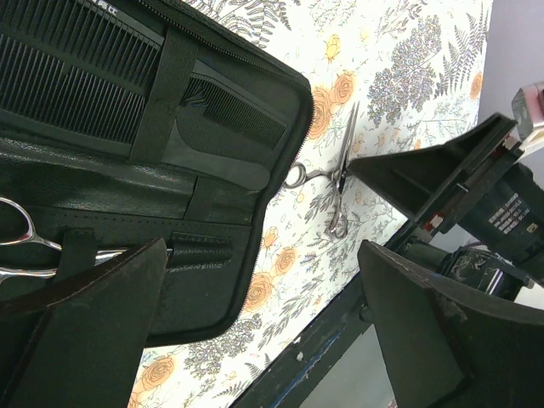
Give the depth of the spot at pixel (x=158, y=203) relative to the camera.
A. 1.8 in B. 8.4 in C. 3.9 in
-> B
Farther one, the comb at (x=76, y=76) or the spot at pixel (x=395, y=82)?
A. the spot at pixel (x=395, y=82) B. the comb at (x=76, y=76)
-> A
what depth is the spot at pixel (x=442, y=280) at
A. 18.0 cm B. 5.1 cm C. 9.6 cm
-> C
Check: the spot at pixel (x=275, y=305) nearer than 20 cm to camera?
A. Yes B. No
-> B
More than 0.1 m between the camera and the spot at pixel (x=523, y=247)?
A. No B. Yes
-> B
